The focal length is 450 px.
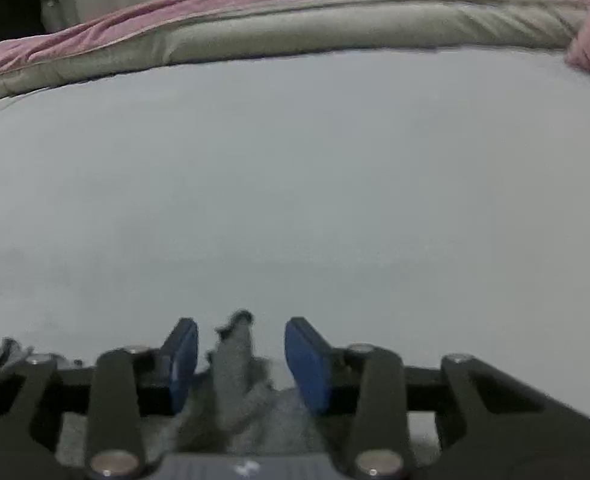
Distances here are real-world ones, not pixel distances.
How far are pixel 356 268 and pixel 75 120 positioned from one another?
465 millimetres

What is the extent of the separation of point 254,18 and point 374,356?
0.693m

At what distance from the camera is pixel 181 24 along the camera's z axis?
69.0cm

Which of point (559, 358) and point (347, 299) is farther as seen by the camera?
point (347, 299)

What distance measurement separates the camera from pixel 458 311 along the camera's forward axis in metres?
0.181

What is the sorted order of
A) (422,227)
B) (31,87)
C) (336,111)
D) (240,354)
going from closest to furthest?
1. (240,354)
2. (422,227)
3. (336,111)
4. (31,87)

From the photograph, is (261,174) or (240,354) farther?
(261,174)

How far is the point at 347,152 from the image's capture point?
0.327m

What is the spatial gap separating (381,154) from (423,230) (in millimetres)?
102

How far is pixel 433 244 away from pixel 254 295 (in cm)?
9.4

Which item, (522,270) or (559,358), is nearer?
(559,358)

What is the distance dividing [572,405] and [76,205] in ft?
1.068

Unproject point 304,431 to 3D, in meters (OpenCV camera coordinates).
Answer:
(0.004, 0.060, 0.130)

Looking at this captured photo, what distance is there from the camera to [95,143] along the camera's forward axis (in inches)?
16.54

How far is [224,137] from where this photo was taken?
38.5 cm

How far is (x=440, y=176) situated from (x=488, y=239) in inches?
2.94

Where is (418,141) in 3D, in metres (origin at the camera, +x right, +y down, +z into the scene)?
(0.097, -0.075, 0.331)

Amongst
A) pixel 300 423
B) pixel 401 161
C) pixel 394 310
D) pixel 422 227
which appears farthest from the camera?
pixel 401 161

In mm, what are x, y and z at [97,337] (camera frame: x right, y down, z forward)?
(-89, 46, 187)

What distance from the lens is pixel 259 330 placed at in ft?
0.599

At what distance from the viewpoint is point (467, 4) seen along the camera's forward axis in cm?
62.7

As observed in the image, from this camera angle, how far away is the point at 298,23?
65.2 centimetres

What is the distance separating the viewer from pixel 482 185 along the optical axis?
0.876ft
